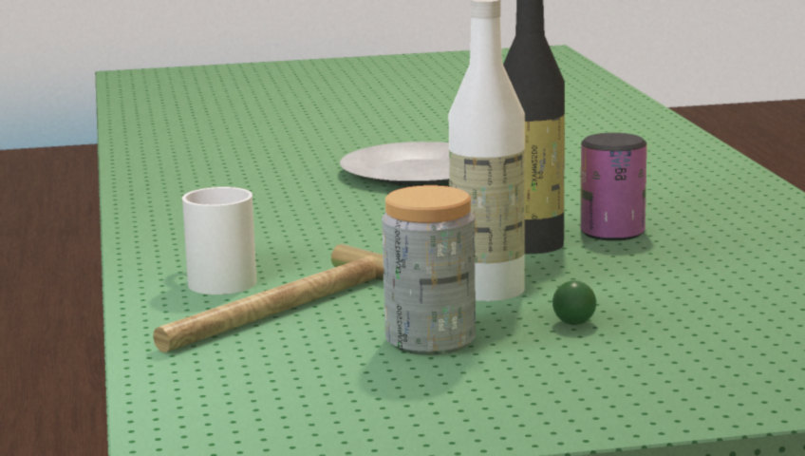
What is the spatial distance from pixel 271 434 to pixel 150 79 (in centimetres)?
155.7

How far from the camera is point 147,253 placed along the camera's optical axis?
73.28 inches

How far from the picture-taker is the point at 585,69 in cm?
282.1

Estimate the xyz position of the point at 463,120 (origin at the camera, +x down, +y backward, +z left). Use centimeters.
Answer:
(-10.7, -163.3, -6.1)

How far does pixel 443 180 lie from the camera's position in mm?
2115

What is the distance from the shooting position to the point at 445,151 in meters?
2.24

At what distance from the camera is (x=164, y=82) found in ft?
9.19

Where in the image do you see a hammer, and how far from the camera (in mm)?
[275, 299], 1637 mm

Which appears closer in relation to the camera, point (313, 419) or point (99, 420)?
point (313, 419)

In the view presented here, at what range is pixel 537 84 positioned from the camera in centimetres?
177.3

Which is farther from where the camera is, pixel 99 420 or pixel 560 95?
pixel 99 420

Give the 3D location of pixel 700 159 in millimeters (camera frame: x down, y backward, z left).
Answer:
(-92, -2214, -399)

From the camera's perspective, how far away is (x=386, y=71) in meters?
2.85

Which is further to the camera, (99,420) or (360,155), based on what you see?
(99,420)

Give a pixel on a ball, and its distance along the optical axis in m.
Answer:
[574,302], 1.579 m

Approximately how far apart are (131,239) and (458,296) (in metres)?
0.54

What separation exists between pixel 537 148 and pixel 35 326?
280.2 centimetres

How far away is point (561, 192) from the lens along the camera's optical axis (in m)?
1.82

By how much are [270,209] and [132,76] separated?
91.8cm
